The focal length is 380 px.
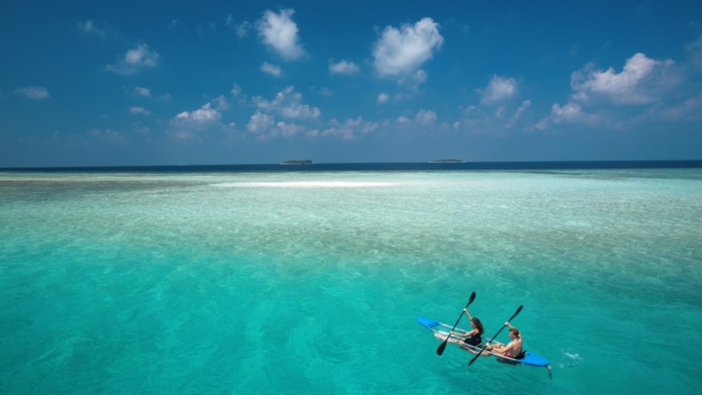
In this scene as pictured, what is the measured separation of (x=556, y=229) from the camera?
15898 millimetres

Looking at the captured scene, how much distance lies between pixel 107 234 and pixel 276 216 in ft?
24.3

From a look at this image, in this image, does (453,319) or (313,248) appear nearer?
(453,319)

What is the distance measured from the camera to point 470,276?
33.3 feet

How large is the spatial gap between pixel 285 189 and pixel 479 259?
28.6 metres

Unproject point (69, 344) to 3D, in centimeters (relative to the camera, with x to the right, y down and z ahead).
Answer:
(-492, 258, 671)

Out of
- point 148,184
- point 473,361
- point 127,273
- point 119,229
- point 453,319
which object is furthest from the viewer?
point 148,184

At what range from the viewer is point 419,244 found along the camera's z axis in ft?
44.3

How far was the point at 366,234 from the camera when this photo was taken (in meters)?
15.3

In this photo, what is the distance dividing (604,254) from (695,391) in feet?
24.1

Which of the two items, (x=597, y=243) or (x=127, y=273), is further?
(x=597, y=243)

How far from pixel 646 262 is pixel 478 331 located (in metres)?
7.93

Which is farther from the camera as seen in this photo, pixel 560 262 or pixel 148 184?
pixel 148 184

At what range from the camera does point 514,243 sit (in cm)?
1357

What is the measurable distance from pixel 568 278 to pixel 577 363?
426 cm

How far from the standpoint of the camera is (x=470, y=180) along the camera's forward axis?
5356cm

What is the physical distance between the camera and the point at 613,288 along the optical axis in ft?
30.0

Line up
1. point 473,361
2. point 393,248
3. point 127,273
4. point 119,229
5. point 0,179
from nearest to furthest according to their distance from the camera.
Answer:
point 473,361, point 127,273, point 393,248, point 119,229, point 0,179

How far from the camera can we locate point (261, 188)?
39344 mm

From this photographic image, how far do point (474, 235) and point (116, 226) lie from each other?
1527 cm

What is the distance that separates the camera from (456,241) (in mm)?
13906

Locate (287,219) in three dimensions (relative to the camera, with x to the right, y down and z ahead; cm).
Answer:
(-312, 109, 1894)

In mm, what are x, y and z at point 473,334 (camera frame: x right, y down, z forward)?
(2054, 2305, 6453)
